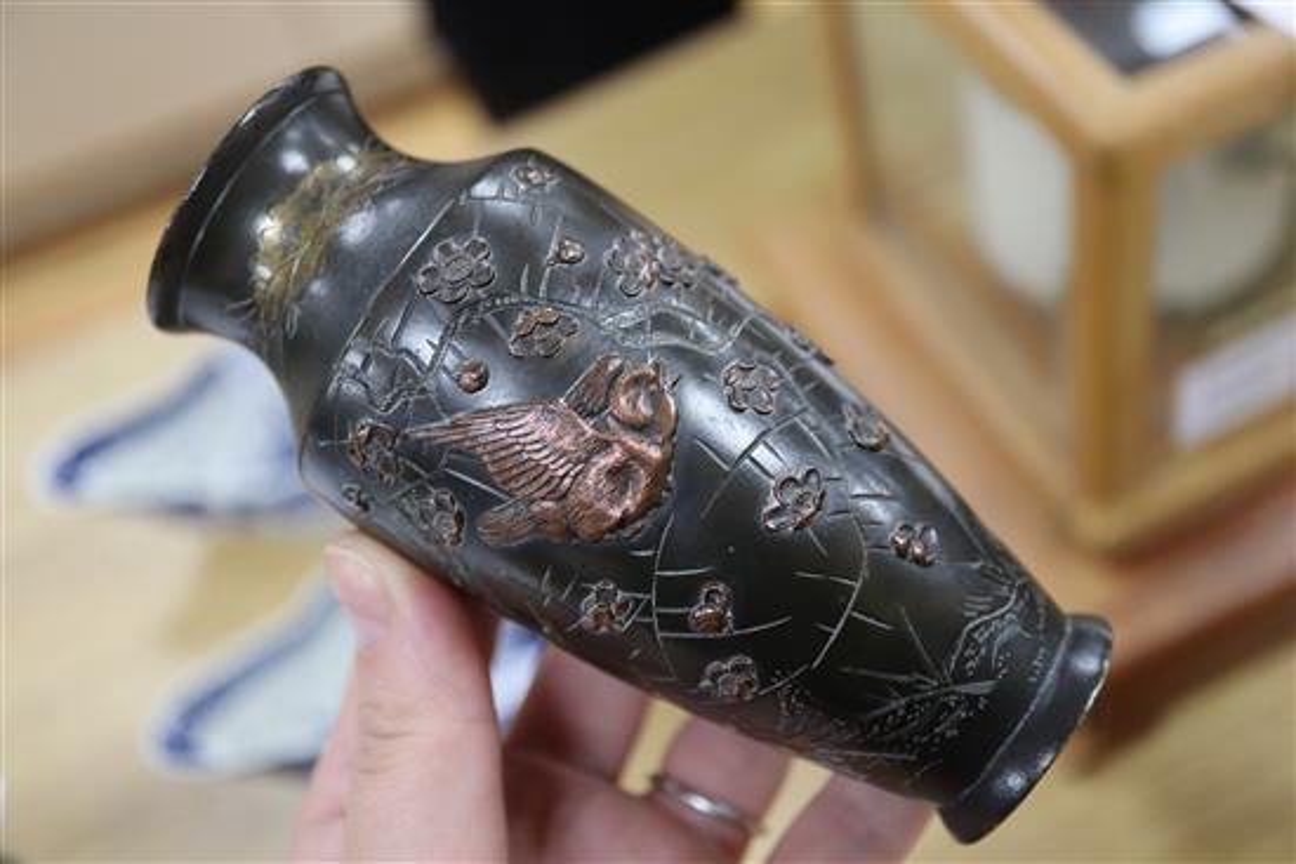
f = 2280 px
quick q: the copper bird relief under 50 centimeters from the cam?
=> yes
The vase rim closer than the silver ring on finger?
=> yes
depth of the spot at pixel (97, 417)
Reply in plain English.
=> Relative to the camera, the spot at pixel (97, 417) sits at a depth of 53.5 centimeters.
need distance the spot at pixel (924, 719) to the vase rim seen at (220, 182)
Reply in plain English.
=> Measured point to point, the spot at pixel (924, 719) and the vase rim seen at (220, 182) are 12.4 centimeters apart.
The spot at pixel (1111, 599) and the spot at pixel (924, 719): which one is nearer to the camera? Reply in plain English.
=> In this photo, of the spot at pixel (1111, 599) and the spot at pixel (924, 719), the one closer to the camera is the spot at pixel (924, 719).
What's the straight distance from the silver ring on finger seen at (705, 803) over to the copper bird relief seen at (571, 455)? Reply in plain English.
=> In the real scene, the silver ring on finger seen at (705, 803) and the copper bird relief seen at (571, 455) are separated by 11.6 centimeters, point to point.
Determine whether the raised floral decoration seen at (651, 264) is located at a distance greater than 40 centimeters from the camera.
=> no
